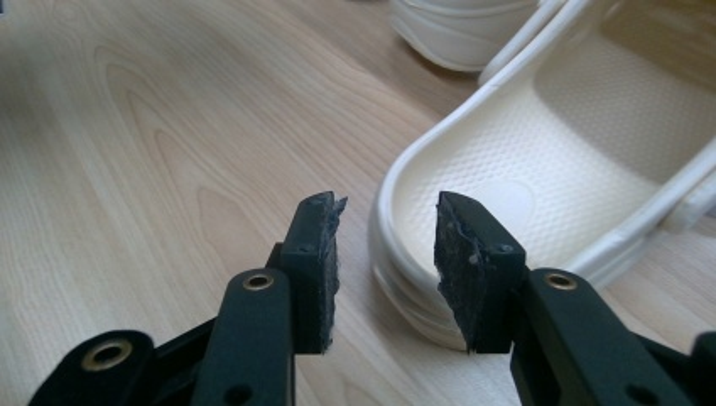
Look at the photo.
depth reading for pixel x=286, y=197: 0.198 m
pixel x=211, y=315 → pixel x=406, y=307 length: 0.088 m
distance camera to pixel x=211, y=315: 0.166 m
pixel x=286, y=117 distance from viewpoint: 0.229 m
